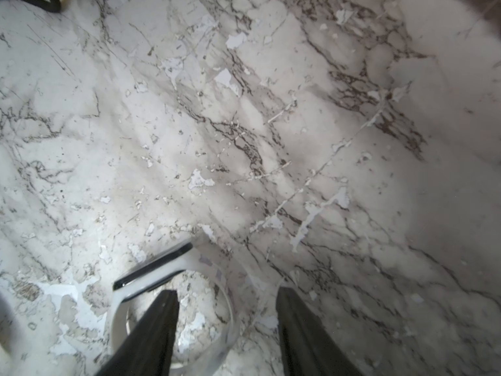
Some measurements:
Query: Please report the distance between the fingertips and the white-strapped watch at (149,278). (Unit: centimeters) Leave out the unit.
Result: 4.5
